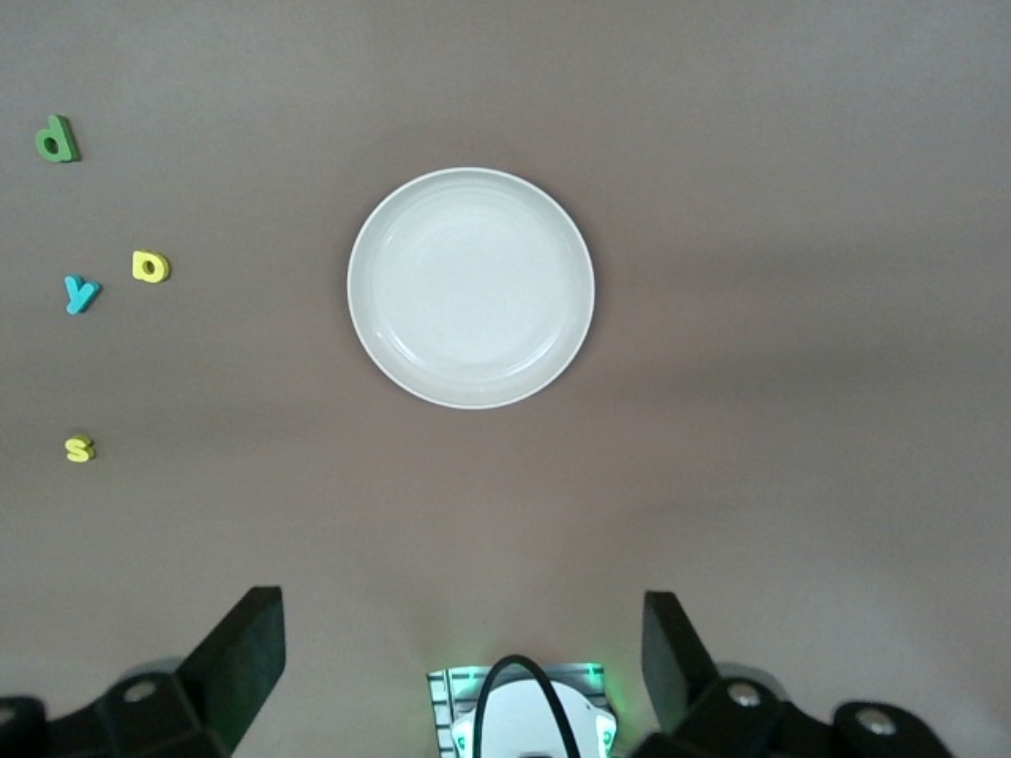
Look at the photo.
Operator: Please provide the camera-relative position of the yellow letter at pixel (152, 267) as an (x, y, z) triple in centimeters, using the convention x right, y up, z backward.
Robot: (-29.9, 9.6, -50.9)
